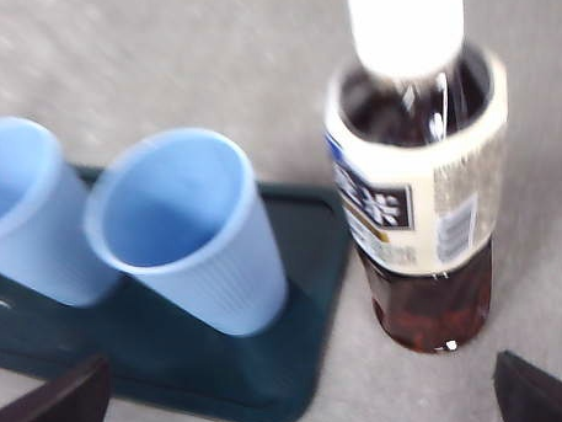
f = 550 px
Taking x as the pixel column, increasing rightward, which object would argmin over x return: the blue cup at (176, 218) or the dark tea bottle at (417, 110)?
The blue cup.
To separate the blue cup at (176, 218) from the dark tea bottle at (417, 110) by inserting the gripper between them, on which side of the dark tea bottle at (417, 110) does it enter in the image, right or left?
Left.
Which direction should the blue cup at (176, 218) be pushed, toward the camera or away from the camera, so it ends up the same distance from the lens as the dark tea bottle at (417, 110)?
Toward the camera.
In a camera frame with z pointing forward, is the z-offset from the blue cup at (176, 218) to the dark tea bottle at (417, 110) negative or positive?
Negative.
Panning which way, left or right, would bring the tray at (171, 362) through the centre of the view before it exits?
Left.
